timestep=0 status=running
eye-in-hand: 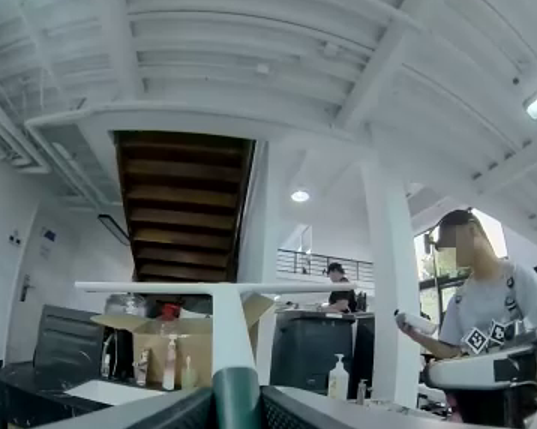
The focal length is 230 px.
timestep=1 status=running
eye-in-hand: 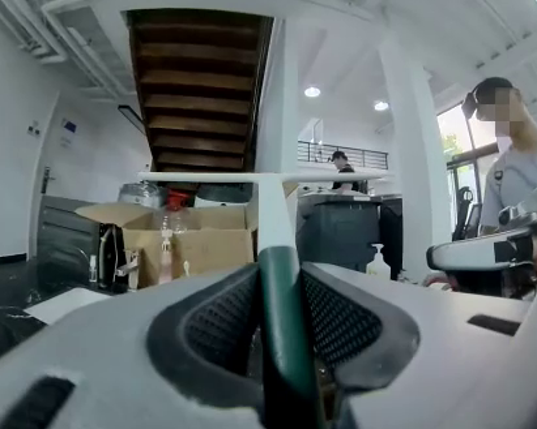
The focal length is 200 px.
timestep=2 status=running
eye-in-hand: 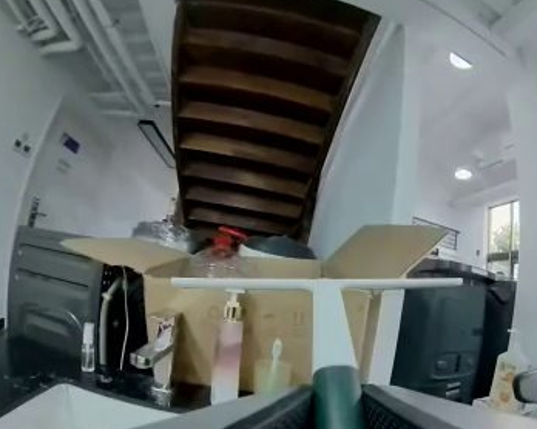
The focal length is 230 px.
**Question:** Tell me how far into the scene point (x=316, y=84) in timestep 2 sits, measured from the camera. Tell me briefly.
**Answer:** Looks like 1.68 meters.

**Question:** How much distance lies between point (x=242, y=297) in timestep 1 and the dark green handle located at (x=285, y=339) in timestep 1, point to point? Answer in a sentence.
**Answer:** It comes to 0.03 meters.

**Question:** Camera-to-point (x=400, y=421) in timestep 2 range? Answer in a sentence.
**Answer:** That's 0.05 meters.

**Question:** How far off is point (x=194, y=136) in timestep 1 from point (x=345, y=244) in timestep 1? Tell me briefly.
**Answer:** 2.11 meters

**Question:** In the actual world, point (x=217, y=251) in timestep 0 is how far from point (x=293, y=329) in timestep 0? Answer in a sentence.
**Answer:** That's roughly 1.63 meters.

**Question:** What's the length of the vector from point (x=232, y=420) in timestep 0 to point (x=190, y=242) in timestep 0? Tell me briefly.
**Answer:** Best guess: 2.64 meters.

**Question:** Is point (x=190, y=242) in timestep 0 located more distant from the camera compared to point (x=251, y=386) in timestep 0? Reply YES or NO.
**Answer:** YES.

